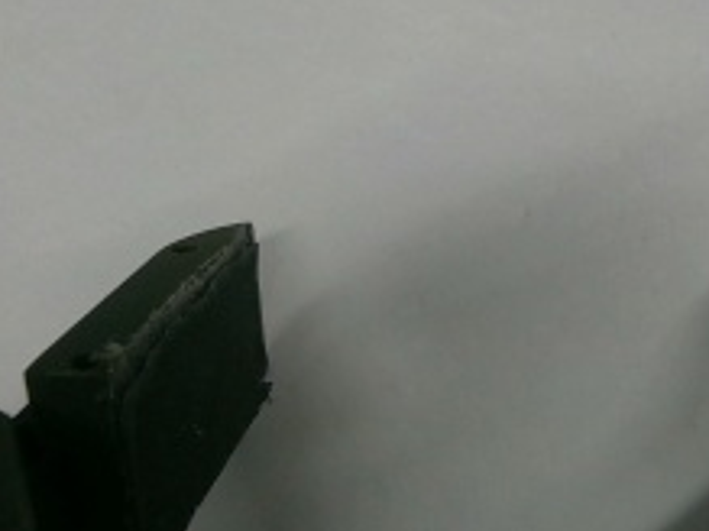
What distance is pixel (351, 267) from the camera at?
Approximately 11.4 cm.
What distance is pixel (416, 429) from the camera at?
Approximately 10.2 cm.
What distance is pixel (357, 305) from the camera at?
Approximately 11.1 cm.
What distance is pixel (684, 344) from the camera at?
Approximately 10.0 cm.
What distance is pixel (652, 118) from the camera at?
Approximately 11.7 cm.
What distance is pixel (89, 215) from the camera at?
Approximately 12.5 cm.
